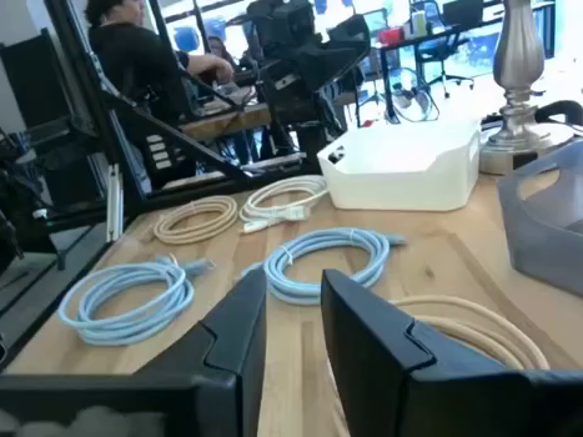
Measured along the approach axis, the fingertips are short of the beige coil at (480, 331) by 16.3cm.
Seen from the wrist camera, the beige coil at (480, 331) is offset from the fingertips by 15.3cm right.
